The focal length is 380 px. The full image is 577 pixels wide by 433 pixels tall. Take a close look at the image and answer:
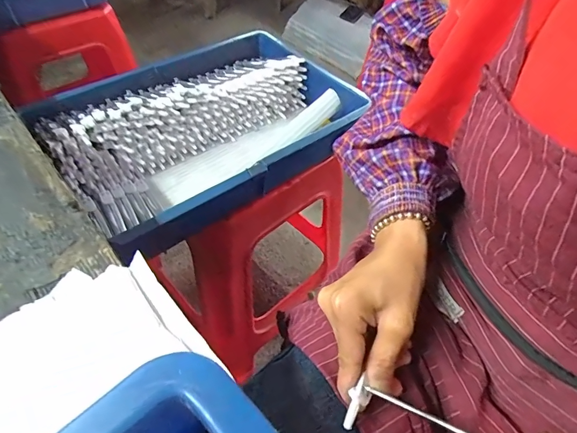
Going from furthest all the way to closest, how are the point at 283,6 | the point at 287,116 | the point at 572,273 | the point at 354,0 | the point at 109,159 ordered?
the point at 283,6
the point at 354,0
the point at 287,116
the point at 109,159
the point at 572,273

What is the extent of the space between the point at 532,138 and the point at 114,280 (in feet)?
0.871

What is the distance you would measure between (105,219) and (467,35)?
1.410 ft

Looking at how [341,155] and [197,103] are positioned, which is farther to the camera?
[197,103]

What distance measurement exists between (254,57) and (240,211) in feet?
1.076

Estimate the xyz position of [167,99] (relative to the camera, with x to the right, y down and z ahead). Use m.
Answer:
(-0.165, -0.160, 0.520)

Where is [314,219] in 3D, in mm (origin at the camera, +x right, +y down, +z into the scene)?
(56, 8, 843)

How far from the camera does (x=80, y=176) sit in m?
0.471

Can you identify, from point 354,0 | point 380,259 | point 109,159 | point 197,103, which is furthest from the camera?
point 354,0

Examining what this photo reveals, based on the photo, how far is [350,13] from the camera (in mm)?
1707

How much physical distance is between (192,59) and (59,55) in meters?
0.413

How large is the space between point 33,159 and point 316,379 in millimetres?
302

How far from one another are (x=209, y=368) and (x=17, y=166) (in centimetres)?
29.6

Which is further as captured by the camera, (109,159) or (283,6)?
(283,6)

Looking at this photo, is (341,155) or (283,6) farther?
(283,6)

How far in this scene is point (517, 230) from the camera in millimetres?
243

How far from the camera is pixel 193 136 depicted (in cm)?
55.5

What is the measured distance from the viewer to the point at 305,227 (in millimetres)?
888

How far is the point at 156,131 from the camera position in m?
0.522

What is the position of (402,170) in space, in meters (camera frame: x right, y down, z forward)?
(0.095, -0.038, 0.318)

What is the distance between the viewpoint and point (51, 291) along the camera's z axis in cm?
25.5

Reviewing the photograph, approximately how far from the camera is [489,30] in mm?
250

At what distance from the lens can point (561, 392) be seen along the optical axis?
26.9 centimetres
